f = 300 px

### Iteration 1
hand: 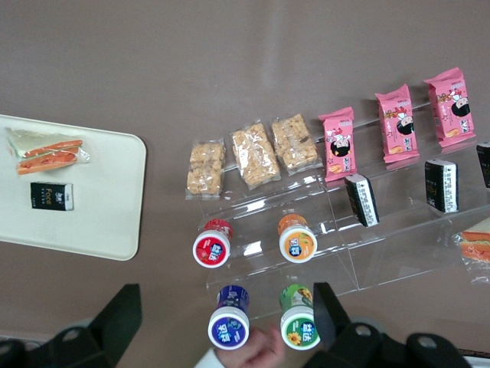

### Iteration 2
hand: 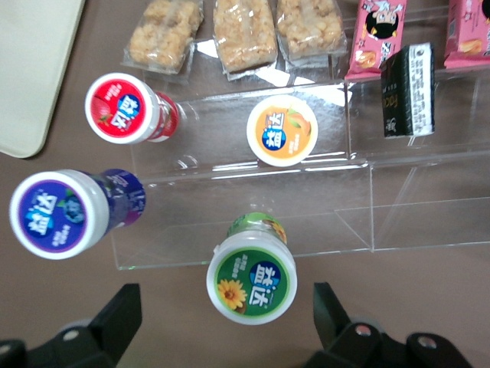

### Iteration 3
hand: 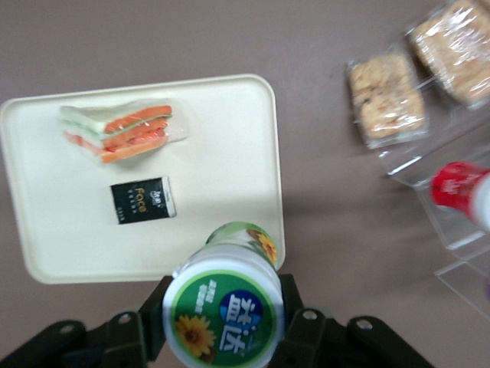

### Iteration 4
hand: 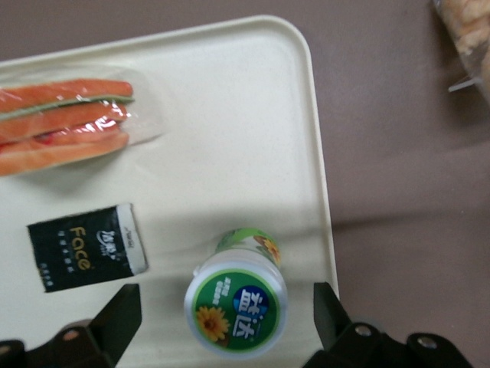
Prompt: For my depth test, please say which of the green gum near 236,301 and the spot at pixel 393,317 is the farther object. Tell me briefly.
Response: the spot at pixel 393,317

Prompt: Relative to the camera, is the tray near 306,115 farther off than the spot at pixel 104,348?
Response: Yes

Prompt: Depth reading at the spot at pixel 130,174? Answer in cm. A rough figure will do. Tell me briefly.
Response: 23 cm or so.

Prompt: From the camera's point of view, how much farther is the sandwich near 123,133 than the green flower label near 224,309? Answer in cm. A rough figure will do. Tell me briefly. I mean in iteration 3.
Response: Close to 20 cm.

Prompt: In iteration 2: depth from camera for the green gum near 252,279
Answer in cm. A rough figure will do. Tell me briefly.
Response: I'd say 17 cm.

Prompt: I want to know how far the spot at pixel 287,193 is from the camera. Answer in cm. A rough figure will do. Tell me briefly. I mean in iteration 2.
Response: Looks like 40 cm.

